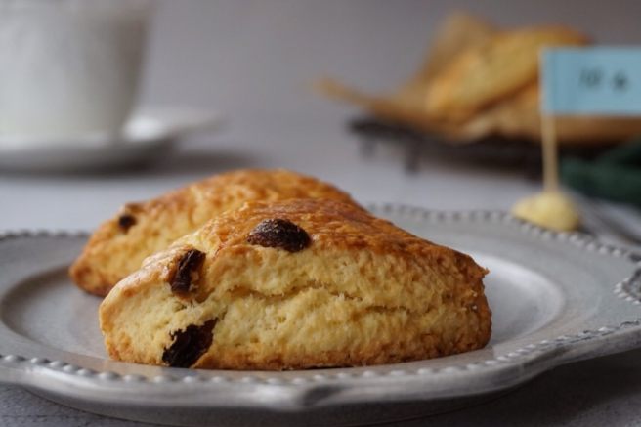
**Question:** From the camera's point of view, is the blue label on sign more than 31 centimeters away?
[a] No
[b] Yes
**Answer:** b

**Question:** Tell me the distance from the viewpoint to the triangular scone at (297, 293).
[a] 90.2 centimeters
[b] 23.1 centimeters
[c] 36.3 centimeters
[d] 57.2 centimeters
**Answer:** c

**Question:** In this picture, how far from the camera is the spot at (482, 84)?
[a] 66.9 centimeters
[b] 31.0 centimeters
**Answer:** a

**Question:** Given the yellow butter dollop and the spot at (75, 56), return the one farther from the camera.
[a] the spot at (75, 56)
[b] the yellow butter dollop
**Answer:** a

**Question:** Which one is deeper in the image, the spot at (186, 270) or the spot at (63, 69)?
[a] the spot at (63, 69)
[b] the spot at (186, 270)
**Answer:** a

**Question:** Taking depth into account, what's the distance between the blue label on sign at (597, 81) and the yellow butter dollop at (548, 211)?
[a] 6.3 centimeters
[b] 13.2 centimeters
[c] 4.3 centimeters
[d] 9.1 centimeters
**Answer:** a

